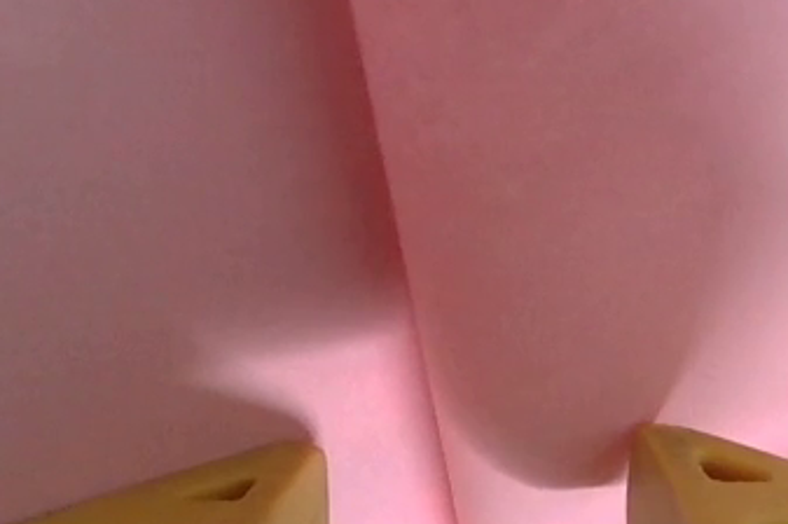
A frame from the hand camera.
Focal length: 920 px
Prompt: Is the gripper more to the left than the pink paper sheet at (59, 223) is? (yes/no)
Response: No

